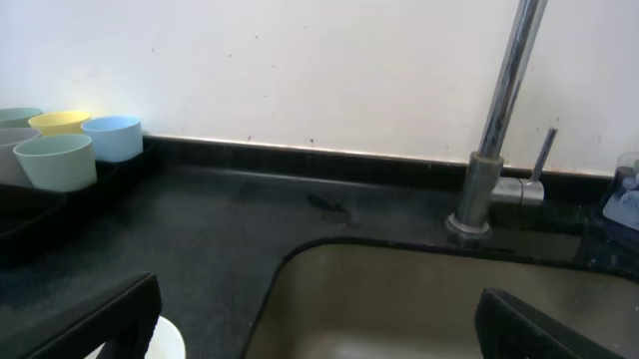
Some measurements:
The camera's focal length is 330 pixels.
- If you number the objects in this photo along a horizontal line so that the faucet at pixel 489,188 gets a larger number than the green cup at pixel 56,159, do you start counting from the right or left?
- Left.
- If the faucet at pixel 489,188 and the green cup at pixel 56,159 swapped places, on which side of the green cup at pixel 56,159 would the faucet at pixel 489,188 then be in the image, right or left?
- Left.
